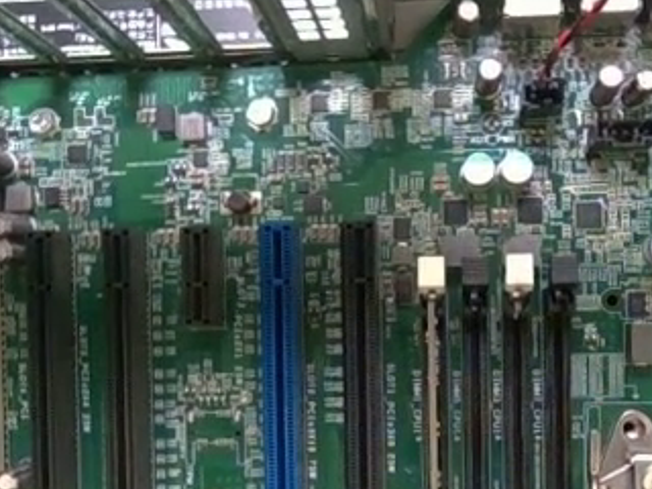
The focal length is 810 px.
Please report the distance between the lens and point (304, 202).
214 mm.
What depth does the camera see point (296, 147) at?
216 mm.
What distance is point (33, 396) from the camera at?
213 mm.
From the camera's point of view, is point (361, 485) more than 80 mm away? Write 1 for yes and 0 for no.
1
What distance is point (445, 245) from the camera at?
205 mm.
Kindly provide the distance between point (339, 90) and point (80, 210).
76 mm.
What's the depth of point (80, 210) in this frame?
222 mm.
